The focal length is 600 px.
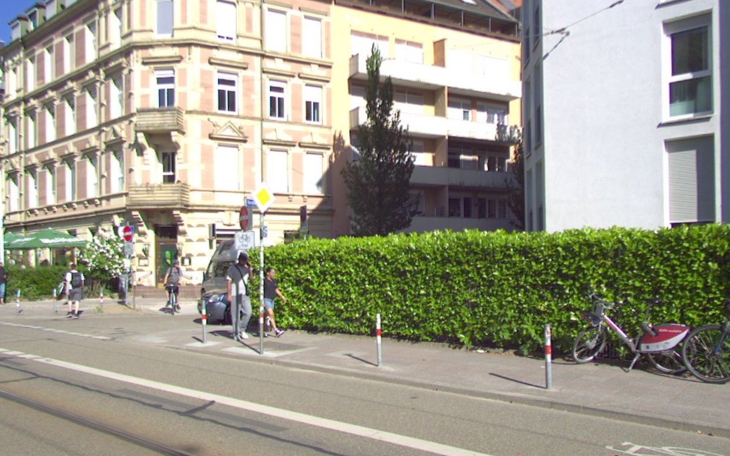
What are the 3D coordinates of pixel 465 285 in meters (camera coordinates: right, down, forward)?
(1.74, 0.97, 10.49)

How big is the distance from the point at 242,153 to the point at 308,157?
368 cm

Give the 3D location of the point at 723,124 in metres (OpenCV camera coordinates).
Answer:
(7.73, -2.15, 13.23)

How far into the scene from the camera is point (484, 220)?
37.4 meters

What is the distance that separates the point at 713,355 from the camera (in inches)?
311

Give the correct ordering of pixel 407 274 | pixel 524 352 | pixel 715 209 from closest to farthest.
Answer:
pixel 524 352, pixel 407 274, pixel 715 209

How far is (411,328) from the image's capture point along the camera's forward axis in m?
11.2

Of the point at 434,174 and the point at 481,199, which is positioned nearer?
the point at 434,174

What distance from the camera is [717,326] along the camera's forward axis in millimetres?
7754

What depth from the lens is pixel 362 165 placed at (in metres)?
27.8

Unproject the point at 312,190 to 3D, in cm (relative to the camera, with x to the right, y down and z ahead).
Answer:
(-280, -194, 3203)

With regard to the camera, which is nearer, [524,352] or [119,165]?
[524,352]

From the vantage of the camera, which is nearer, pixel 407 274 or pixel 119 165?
pixel 407 274

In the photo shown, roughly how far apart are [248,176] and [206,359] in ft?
65.8

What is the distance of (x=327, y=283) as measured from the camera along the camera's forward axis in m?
12.6

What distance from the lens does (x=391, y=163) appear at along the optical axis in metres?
28.2

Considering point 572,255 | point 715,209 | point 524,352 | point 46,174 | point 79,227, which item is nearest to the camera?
point 572,255

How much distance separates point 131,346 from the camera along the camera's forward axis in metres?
12.7

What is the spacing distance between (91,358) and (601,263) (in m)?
8.74

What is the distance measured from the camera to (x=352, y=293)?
39.8 ft

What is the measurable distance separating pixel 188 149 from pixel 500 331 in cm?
2238

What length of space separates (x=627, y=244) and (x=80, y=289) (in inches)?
672

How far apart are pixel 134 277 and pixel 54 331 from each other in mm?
12695
